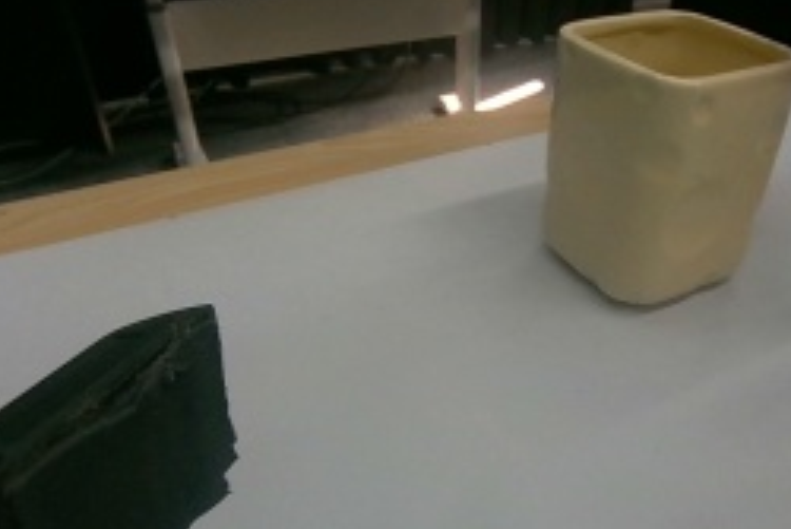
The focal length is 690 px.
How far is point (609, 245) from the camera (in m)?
0.307
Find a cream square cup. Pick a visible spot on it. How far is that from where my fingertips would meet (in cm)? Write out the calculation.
Where the fingertips would meet: at (558, 357), depth: about 11.4 cm
Cream square cup: at (675, 83), depth: about 25.3 cm
Forward = object depth - fingertip depth = 25.3 - 11.4 = 13.9 cm
Right of the fingertips: about 5.5 cm
Down from the fingertips: about -9.1 cm
Straight-line distance = sqrt(forward^2 + right^2 + down^2) = sqrt(13.9^2 + 5.5^2 + (-9.1)^2) = 17.5 cm
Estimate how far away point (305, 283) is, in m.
0.328
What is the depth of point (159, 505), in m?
0.073
